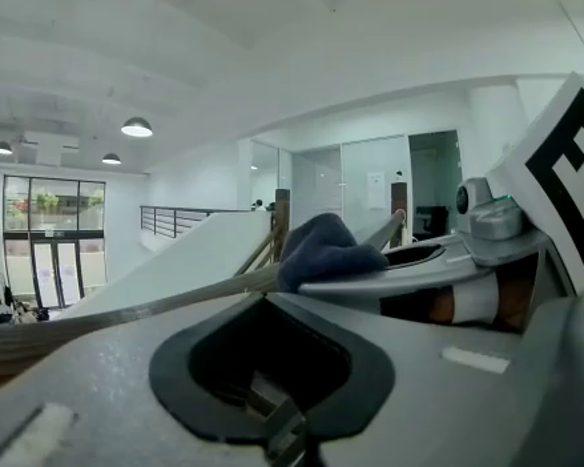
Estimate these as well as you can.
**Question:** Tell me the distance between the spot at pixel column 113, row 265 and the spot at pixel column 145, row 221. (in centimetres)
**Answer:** 200.6 cm

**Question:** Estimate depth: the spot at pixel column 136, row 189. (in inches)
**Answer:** 226.4 in

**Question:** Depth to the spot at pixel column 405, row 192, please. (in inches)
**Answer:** 68.7 in

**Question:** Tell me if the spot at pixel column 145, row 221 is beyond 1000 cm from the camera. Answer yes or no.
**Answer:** no

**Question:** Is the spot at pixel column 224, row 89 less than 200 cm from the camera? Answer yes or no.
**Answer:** no

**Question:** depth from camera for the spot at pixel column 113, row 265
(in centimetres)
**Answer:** 547.1 cm

